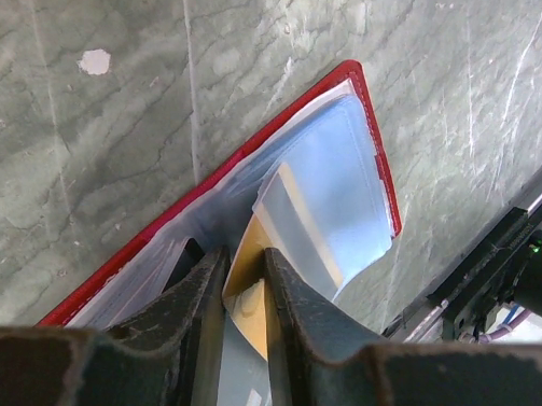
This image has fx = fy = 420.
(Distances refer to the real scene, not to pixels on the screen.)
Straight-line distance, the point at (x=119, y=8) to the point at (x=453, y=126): 19 centimeters.
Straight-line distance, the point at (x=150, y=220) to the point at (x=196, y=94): 4 centimeters.
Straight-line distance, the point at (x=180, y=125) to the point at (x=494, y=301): 34 centimeters.
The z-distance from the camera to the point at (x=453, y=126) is 23 centimeters.
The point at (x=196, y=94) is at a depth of 13 centimeters.
